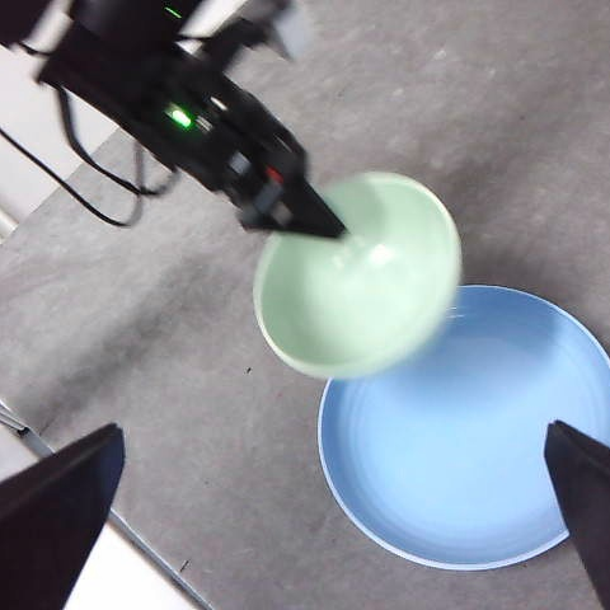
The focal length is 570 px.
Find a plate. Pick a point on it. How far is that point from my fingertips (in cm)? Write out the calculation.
Where the fingertips would meet: at (338, 440), depth ≈ 12.3 cm
Plate: at (432, 441), depth ≈ 39.3 cm
Forward = object depth - fingertip depth = 39.3 - 12.3 = 27.0 cm
Right of the fingertips ≈ 6.6 cm
Down from the fingertips ≈ 6.5 cm
Total distance = √(forward² + right² + down²) = √(27.0² + 6.6² + 6.5²) = 28.5 cm
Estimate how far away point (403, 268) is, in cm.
39.0
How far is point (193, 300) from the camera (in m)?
0.56
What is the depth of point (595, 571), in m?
0.10
